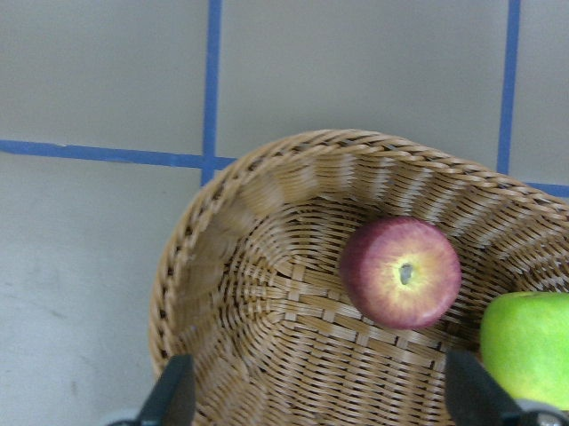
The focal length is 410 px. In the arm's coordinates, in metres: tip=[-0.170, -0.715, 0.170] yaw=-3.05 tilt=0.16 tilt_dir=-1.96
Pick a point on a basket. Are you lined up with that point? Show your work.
Basket: at (250, 297)
Where the gripper would land: (289, 300)
Offset right in the image ≈ -0.029 m
Offset up in the image ≈ 0.003 m
Image right, in the arm's axes = (cos(yaw), sin(yaw)) = (cos(-3.05), sin(-3.05)) = (-0.996, -0.091)
Image up, in the arm's axes = (-sin(yaw), cos(yaw)) = (0.091, -0.996)
Move = offset right × image right + offset up × image up = -0.029 × (-0.996, -0.091) + 0.003 × (0.091, -0.996) = (0.029, 0.000) m
Goal = tip + move = (-0.170, -0.715) + (0.029, 0.000) = (-0.141, -0.715) m
Distance to move = √(0.029² + 0.000²) = 0.029 m
Lined up (within 0.02 m)? 0.029 ≥ 0.02, so no
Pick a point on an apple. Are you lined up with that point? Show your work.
Apple: at (400, 264)
Where the gripper would land: (289, 300)
Offset right in the image ≈ 0.064 m
Offset up in the image ≈ 0.030 m
Image right, in the arm's axes = (cos(yaw), sin(yaw)) = (cos(-3.05), sin(-3.05)) = (-0.996, -0.091)
Image up, in the arm's axes = (-sin(yaw), cos(yaw)) = (0.091, -0.996)
Move = offset right × image right + offset up × image up = 0.064 × (-0.996, -0.091) + 0.030 × (0.091, -0.996) = (-0.061, -0.036) m
Goal = tip + move = (-0.170, -0.715) + (-0.061, -0.036) = (-0.231, -0.751) m
Distance to move = √((-0.061)² + (-0.036)²) = 0.071 m
Lined up (within 0.02 m)? 0.071 ≥ 0.02, so no
